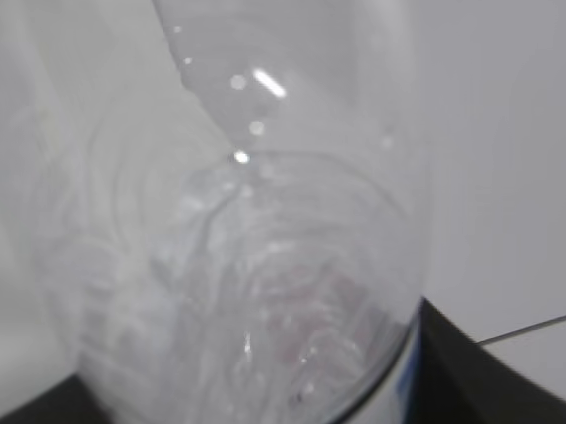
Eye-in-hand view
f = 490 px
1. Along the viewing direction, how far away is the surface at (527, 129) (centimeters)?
32.5 cm.
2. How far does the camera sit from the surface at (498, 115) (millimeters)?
332 mm.
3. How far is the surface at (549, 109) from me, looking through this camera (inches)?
12.6 in.
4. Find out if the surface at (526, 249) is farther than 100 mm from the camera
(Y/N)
Y.
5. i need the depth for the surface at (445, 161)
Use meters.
0.347 m.
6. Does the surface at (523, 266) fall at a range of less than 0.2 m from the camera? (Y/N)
N.
